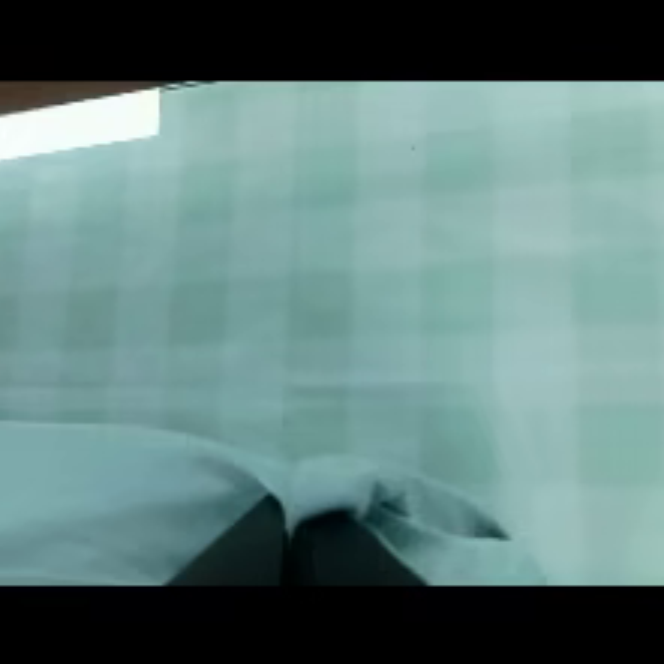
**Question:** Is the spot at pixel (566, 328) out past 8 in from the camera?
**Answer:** Yes.

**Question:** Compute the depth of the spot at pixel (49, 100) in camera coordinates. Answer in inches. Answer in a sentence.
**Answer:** From the viewpoint of this photo, the spot at pixel (49, 100) is 19.7 in away.

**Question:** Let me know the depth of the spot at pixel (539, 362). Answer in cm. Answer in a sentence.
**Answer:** The distance between the lens and the spot at pixel (539, 362) is 36.5 cm.

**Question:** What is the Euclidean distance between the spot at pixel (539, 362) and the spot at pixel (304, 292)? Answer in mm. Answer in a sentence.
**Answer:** The actual distance between the spot at pixel (539, 362) and the spot at pixel (304, 292) is close to 138 mm.

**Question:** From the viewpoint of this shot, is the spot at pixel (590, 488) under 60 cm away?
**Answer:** Yes.

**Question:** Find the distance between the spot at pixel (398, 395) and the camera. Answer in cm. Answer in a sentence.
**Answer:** Relative to the camera, the spot at pixel (398, 395) sits at a depth of 38.3 cm.

